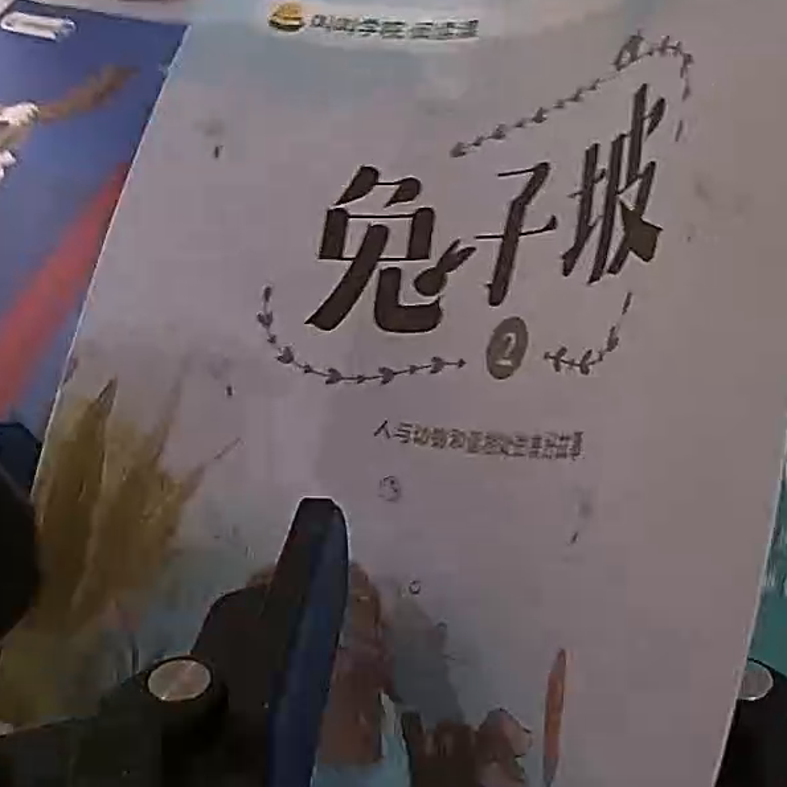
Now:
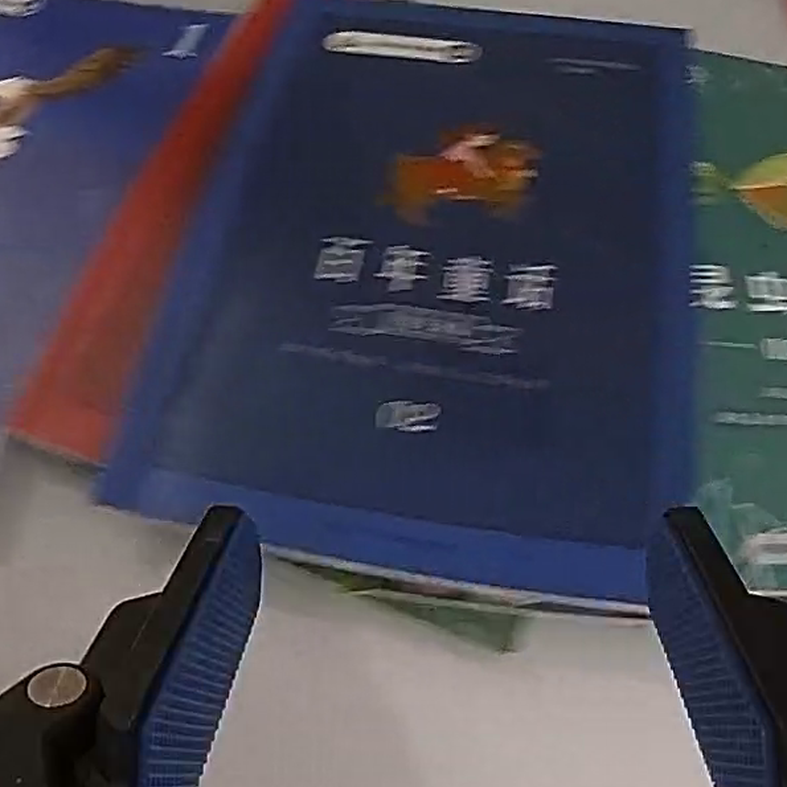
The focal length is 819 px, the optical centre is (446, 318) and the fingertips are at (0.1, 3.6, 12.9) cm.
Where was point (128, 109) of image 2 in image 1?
[110, 130]
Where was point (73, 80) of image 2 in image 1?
[71, 102]
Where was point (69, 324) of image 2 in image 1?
out of view
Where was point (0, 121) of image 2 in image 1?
[1, 146]
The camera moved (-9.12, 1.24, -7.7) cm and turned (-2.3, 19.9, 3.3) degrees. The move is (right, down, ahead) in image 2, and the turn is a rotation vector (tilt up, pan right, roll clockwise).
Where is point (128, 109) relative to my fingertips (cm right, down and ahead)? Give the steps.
In image 1: (110, 130)
Lens distortion: noticeable, but triangulation still works here
Corrected for the turn = (110, 130) rotated by (2.3, -19.9, -3.3) degrees = (-320, 77)
Parallax in x = -320 − 128 = -448 px
Pixels from centre = -320 − 446 = -766 px
Depth = (focal length × move right − pixels from centre × move ahead) / parallax = (819 × (-9.12) − (-766) × (-7.7)) / (-448) = (-7469.28 − 5898.2) / (-448) = -13367.48 / (-448) = 29.8 cm
Right of the camera ≈ -12.6 cm
Down from the camera ≈ -8.3 cm
From the fingertips = (right, down, depth) − fingertips = (-12.6, -8.3, 29.8) − (0.1, 3.6, 12.9) = (-12.7, -11.9, 16.9) cm
Between the fingers? no
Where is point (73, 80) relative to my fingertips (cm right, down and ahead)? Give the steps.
In image 1: (71, 102)
Lens distortion: noticeable, but triangulation still works here
Corrected for the turn = (71, 102) rotated by (2.3, -19.9, -3.3) degrees = (-387, 38)
Parallax in x = -387 − 73 = -460 px
Pixels from centre = -387 − 446 = -833 px
Depth = (focal length × move right − pixels from centre × move ahead) / parallax = (819 × (-9.12) − (-833) × (-7.7)) / (-460) = (-7469.28 − 6414.1) / (-460) = -13883.38 / (-460) = 30.2 cm
Right of the camera ≈ -15.4 cm
Down from the camera ≈ -9.8 cm
From the fingertips = (right, down, depth) − fingertips = (-15.4, -9.8, 30.2) − (0.1, 3.6, 12.9) = (-15.5, -13.4, 17.3) cm
Between the fingers? no
